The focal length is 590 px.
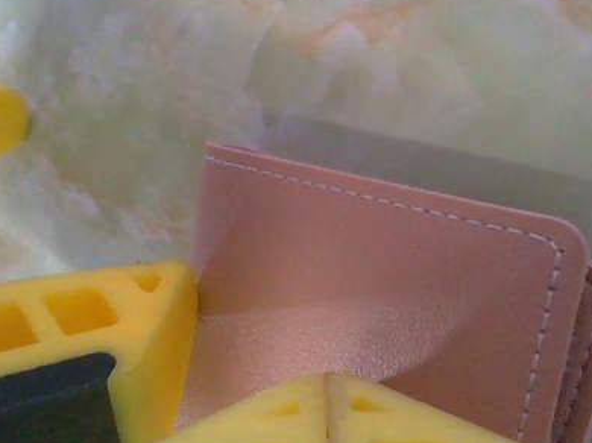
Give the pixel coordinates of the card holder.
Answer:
[387, 278]

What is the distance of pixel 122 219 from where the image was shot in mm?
154

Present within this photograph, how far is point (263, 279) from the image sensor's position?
114 millimetres

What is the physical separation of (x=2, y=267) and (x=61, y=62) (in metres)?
0.071

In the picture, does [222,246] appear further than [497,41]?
Yes

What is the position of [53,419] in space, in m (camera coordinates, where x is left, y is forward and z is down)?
(0.030, 0.077, 0.025)

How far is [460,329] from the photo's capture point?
0.091 meters

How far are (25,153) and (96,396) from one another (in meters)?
0.124

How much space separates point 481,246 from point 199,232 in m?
0.059

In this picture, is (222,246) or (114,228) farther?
(114,228)

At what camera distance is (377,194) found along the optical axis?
0.098 m

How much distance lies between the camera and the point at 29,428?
0.075 m

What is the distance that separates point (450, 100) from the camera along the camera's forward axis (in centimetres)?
9.8

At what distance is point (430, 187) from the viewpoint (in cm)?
10.2

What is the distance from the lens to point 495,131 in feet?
0.308

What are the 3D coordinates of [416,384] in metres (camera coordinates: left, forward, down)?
(-0.020, 0.097, 0.026)

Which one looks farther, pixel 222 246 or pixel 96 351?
pixel 222 246
